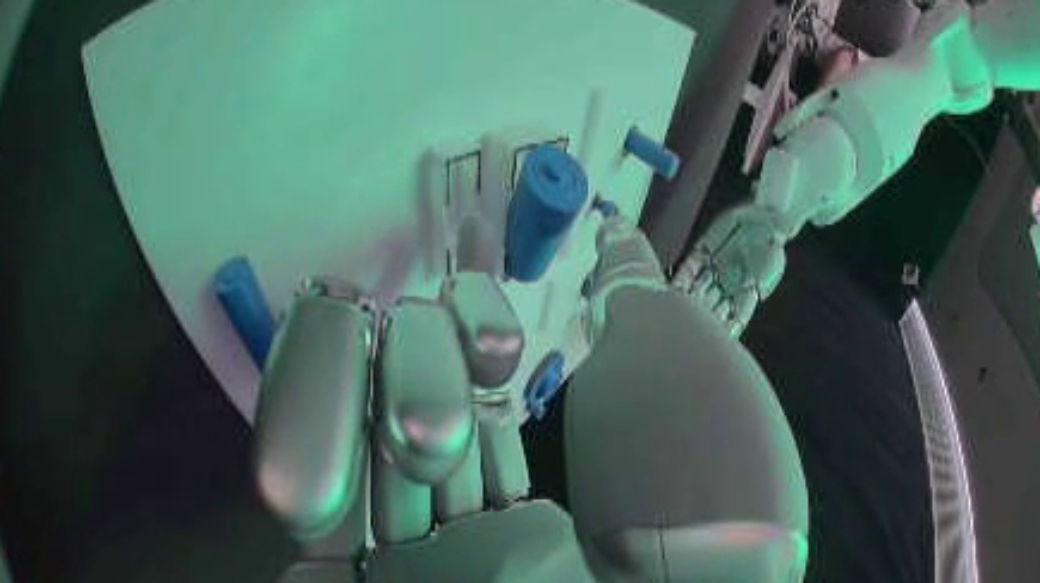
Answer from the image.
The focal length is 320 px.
In terms of distance from the viewer, the cylinder is, compared with the blue bar, farther.
In image terms, the vertical direction the cylinder must move to reach the blue bar is down.
In the image, the blue bar is, relative to the cylinder, on the left.
